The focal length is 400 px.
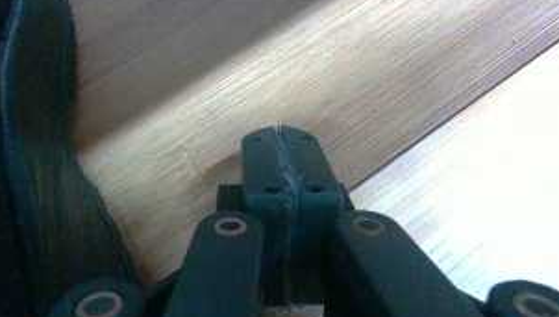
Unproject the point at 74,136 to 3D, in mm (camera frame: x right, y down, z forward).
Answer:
(-68, -7, 128)

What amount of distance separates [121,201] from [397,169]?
0.081m

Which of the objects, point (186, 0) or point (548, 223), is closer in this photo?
point (548, 223)

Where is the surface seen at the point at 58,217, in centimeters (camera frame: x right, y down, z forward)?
(-5.0, 1.3, 8.6)

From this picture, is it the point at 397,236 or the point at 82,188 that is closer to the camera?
the point at 397,236

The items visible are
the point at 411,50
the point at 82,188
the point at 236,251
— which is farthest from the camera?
the point at 411,50

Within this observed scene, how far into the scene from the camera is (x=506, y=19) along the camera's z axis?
5.19 inches

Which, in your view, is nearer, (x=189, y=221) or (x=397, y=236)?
(x=397, y=236)

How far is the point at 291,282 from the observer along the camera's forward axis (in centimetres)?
8.2

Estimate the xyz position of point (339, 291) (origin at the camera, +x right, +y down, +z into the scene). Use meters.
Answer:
(0.010, 0.023, 0.071)

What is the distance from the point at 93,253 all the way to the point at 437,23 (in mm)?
122

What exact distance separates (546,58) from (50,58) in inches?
5.88

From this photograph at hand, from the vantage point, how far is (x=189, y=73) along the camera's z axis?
0.441ft

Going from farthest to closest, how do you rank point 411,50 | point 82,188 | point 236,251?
1. point 411,50
2. point 82,188
3. point 236,251

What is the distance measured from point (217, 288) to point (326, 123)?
0.075 m

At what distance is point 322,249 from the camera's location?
0.258ft

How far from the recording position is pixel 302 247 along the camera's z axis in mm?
80

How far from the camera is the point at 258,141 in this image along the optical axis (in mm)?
96

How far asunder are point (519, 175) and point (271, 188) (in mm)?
75

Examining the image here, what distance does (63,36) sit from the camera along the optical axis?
13.7 centimetres

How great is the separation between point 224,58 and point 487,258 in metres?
0.097

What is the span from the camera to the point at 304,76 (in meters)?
0.130

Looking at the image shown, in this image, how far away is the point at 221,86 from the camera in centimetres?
13.1
